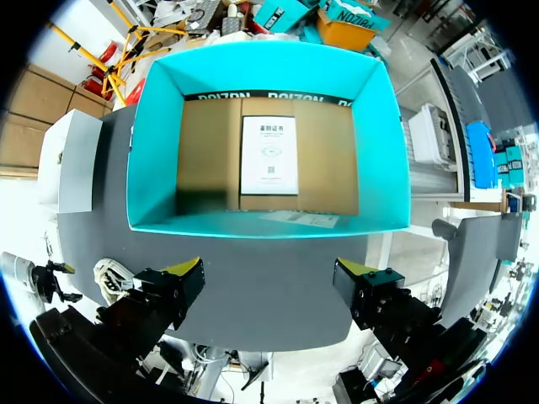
the white card measured width: 0.109 m
measured depth of the shoebox: 0.240 m
